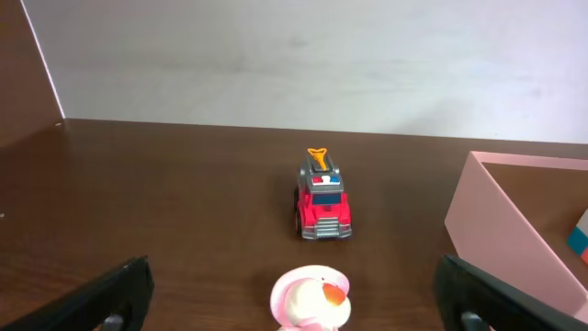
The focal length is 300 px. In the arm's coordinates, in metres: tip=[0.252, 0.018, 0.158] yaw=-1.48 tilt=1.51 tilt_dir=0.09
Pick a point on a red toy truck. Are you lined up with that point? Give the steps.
Red toy truck: pixel (323, 215)
Spot straight below the gripper: below the image
Gap right in the image ≈ 0.036 m
Gap up in the image ≈ 0.198 m
Image right, in the arm's axes = (cos(yaw), sin(yaw)) = (cos(-1.48), sin(-1.48)) = (0.091, -0.996)
Image up, in the arm's axes = (-sin(yaw), cos(yaw)) = (0.996, 0.091)
Move = gap right × image right + gap up × image up = 0.036 × (0.091, -0.996) + 0.198 × (0.996, 0.091) = (0.200, -0.018) m
Target = tip + move = (0.252, 0.018) + (0.200, -0.018) = (0.452, 0.000) m
Distance to move = √(0.200² + (-0.018)²) = 0.201 m
Lined up (within 0.02 m)? 0.201 ≥ 0.02, so no
